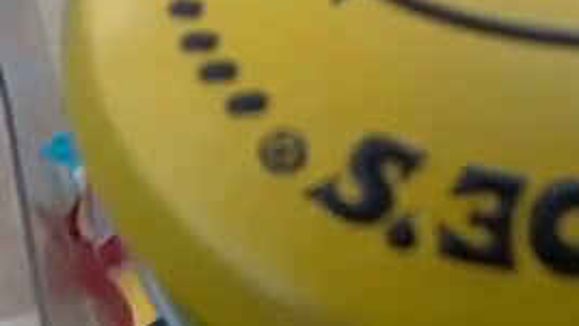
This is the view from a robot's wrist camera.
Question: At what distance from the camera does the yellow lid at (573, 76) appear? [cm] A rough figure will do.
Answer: 5 cm

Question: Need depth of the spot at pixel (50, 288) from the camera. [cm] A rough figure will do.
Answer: 29 cm

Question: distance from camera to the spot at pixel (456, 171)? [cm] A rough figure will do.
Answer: 5 cm

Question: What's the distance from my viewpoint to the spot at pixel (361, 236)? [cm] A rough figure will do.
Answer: 5 cm

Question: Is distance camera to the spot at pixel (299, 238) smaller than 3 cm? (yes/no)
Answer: no

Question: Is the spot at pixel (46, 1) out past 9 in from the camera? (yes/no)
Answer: yes

